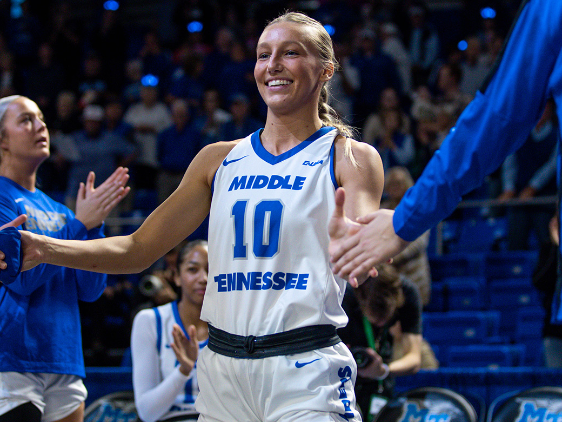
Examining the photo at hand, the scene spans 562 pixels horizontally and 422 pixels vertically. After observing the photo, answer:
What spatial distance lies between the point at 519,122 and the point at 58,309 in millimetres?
2253

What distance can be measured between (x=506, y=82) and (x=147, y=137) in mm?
8073

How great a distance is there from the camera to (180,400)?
4.00 meters

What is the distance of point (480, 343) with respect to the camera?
21.0ft

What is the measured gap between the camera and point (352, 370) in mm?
2264

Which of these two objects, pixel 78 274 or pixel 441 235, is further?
pixel 441 235

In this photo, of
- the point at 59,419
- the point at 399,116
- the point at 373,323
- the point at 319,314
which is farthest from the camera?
the point at 399,116

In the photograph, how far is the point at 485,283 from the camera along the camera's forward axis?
23.8 feet

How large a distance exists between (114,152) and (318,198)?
7033mm

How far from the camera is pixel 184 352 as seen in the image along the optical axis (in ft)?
12.2

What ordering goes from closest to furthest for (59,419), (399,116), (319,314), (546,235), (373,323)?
(319,314) → (59,419) → (373,323) → (546,235) → (399,116)

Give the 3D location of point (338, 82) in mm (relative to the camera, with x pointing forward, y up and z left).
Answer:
(9465, 1747, -783)

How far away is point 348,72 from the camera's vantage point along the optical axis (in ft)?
31.6

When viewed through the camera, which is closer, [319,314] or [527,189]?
[319,314]

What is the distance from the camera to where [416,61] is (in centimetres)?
1022

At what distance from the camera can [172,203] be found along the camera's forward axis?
2.57m

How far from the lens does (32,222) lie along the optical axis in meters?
3.12

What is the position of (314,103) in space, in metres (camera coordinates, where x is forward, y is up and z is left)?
(2.57, 0.40, -0.12)

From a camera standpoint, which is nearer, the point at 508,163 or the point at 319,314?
the point at 319,314

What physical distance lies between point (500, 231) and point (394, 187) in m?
1.85

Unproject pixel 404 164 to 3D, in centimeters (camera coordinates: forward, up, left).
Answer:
(782, 52, -139)

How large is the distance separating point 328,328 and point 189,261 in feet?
6.97

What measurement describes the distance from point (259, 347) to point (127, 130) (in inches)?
299
